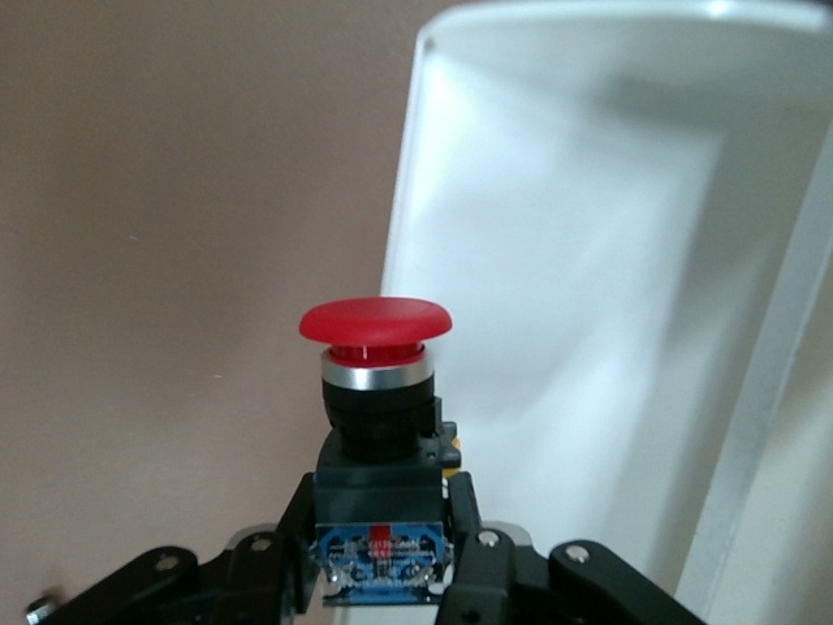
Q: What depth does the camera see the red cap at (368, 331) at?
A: 12.1 cm
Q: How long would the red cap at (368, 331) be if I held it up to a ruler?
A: 3.7 cm
